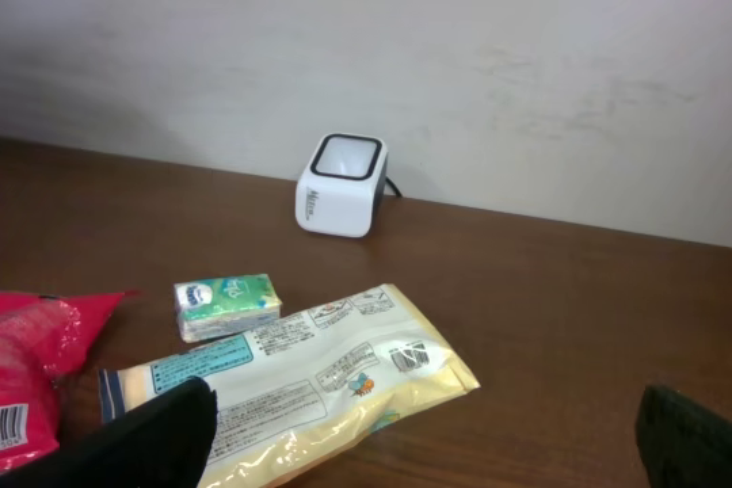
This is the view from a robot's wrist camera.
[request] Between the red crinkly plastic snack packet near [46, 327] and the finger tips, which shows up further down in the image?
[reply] The finger tips.
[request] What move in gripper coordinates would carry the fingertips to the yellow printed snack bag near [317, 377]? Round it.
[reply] Left: 7 cm, down: 13 cm, forward: 15 cm.
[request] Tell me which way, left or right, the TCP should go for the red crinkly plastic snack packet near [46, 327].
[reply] Left.
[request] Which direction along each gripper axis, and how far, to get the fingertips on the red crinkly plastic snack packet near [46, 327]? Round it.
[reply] Left: 24 cm, down: 9 cm, forward: 15 cm.
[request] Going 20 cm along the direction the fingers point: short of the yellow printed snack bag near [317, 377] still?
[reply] No.
